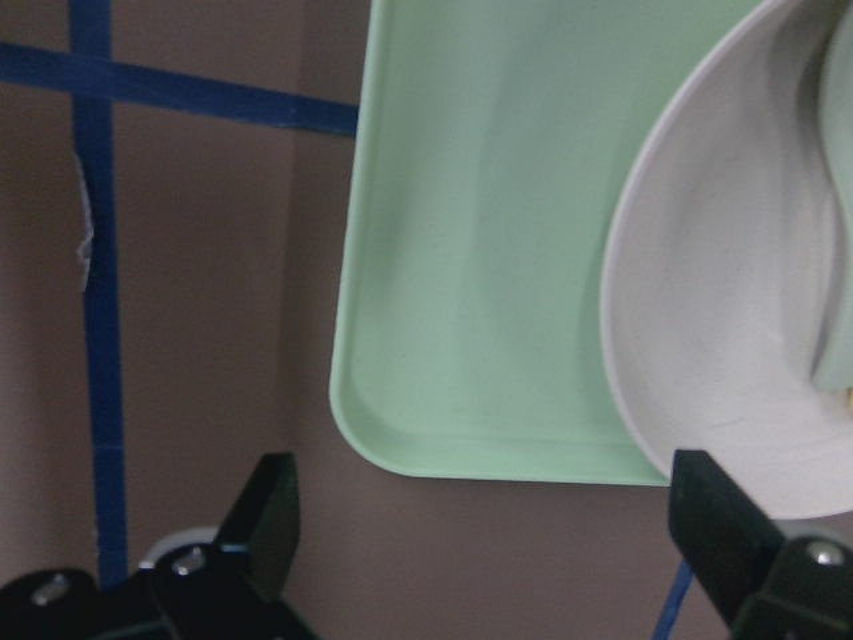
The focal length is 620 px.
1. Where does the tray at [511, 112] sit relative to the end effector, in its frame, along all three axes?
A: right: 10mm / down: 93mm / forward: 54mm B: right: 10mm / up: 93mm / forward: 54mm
B
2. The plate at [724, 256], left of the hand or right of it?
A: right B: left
A
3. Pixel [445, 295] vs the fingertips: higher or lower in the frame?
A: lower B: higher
B
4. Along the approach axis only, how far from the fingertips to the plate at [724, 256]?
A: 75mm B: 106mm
A
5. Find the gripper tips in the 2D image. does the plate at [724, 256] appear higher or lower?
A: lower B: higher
B
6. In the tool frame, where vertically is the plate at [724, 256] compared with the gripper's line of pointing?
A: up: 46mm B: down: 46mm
A
